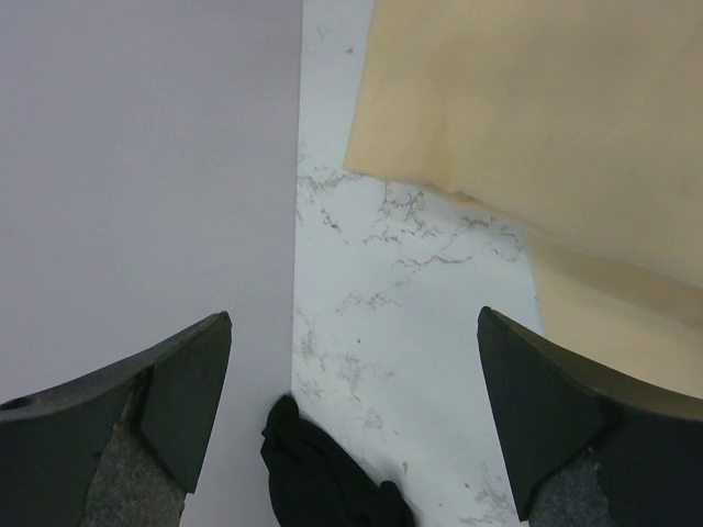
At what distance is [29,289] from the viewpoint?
27.7 cm

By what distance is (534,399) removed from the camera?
102 millimetres

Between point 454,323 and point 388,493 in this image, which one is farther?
point 388,493

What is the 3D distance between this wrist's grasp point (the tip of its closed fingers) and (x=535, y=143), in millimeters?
99

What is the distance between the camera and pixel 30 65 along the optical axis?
24.2 centimetres

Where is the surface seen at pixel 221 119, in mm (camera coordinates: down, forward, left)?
(-110, 324, 103)

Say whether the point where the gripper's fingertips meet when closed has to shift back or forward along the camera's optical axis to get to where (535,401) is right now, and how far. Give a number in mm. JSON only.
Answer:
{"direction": "back", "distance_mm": 48}

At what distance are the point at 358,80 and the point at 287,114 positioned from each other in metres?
0.085

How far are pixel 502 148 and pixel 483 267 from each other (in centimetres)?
8.0

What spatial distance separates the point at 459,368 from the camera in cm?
27.2

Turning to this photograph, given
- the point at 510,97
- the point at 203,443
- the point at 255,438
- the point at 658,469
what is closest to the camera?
the point at 658,469

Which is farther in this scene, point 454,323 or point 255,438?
point 255,438

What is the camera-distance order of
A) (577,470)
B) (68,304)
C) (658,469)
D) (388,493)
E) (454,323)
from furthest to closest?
(388,493) → (68,304) → (454,323) → (577,470) → (658,469)

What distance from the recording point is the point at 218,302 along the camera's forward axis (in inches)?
14.75

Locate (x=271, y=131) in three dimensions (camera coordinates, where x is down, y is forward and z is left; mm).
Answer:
(-110, 354, 71)

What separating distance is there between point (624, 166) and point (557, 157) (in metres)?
0.024

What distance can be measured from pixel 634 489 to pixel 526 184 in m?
0.127

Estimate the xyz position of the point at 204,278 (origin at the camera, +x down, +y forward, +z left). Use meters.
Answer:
(0.011, 0.360, 0.128)

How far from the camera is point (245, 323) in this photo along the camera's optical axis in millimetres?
402

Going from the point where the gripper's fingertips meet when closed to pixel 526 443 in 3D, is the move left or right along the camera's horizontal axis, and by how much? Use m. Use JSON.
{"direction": "right", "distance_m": 0.044}

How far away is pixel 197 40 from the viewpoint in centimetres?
29.5

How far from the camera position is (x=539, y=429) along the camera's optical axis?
0.326 feet

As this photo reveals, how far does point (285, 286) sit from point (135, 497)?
0.333 meters

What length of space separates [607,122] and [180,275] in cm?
30.7

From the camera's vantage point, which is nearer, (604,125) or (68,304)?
(604,125)

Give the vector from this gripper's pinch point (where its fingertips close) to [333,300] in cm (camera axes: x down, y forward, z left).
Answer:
(1.1, 22.2, 1.9)

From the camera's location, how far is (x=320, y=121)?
0.341 metres
